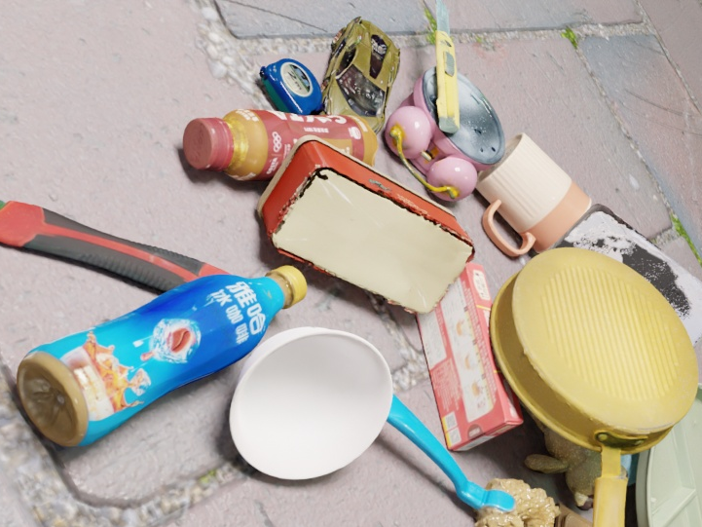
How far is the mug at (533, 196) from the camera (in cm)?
97.2
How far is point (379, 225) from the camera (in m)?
0.706
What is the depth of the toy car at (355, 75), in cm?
88.1
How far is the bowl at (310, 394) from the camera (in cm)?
64.4
